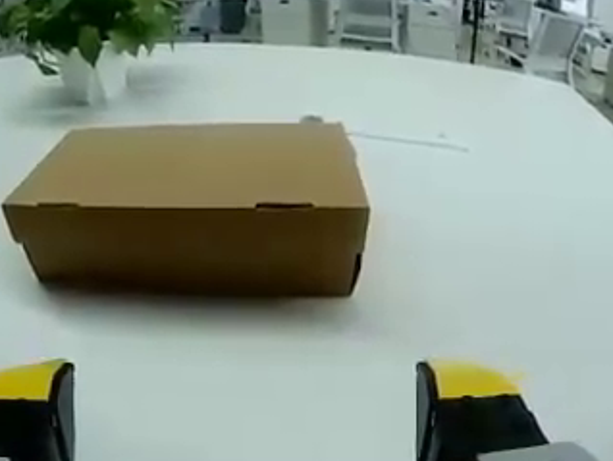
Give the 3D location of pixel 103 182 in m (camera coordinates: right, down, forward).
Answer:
(-0.166, -0.038, 0.302)

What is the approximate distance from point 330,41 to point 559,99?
2776 mm

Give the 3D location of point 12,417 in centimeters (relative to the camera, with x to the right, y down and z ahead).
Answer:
(-6.3, 4.5, 6.7)

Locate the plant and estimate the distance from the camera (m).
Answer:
[89, 22], 0.584 m

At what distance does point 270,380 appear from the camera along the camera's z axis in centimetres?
27.2

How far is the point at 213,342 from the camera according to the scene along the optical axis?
0.973ft

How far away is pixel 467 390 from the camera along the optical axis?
9.0 cm

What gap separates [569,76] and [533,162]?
224.9 centimetres

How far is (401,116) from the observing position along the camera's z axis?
2.217ft

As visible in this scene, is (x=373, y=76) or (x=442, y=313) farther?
(x=373, y=76)

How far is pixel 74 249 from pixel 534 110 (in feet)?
2.870

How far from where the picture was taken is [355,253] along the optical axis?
0.313 m

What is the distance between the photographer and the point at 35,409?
2.84 inches

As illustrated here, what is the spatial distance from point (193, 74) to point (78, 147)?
0.592 meters

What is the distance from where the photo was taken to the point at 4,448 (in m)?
0.057

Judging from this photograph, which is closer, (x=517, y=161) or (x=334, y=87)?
(x=517, y=161)

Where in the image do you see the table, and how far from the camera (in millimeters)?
(527, 251), 391 millimeters

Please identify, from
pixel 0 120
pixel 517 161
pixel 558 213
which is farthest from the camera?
pixel 0 120

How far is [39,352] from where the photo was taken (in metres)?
0.264
